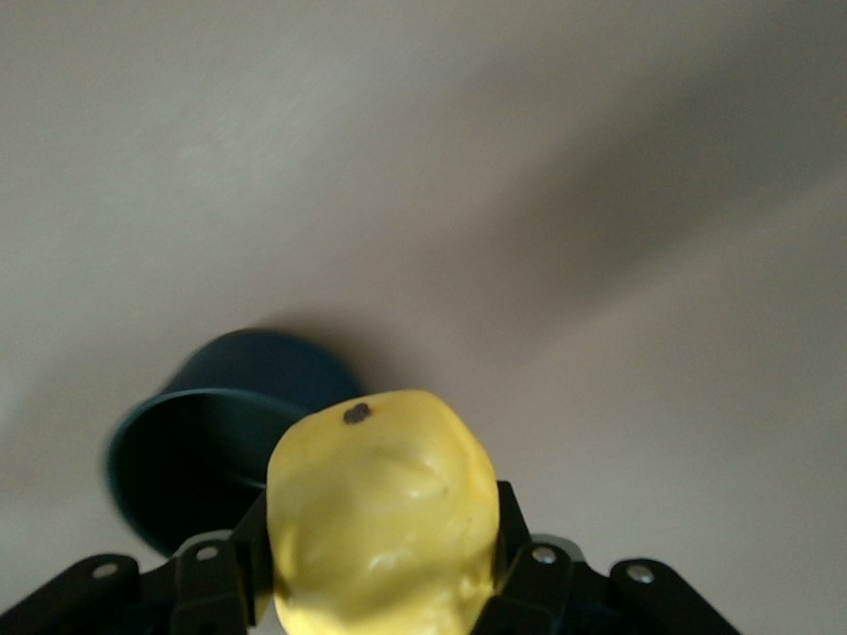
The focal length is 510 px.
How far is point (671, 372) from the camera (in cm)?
35.8
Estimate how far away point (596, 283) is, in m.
0.33
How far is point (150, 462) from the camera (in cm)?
34.3
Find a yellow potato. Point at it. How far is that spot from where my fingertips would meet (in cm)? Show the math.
Where the fingertips would meet: at (393, 506), depth ≈ 16.4 cm
Yellow potato: at (384, 512), depth ≈ 11.9 cm
Ahead = object depth − fingertip depth = 11.9 − 16.4 = -4.5 cm
Right of the fingertips ≈ 0.1 cm
Down from the fingertips ≈ -1.5 cm
Distance = √(ahead² + right² + down²) = √((-4.5)² + 0.1² + (-1.5)²) = 4.7 cm
